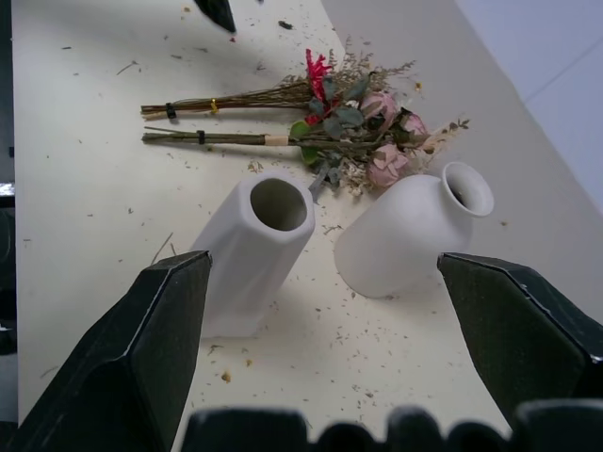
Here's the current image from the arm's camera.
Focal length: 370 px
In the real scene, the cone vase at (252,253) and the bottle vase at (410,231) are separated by 0.140 metres, point to point.
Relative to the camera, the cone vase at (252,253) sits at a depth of 0.184 metres.
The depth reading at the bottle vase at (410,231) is 0.275 metres.
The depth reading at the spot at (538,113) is 0.650 metres.
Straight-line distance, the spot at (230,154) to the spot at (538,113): 0.580 metres.
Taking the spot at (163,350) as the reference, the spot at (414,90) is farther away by 0.496 metres.
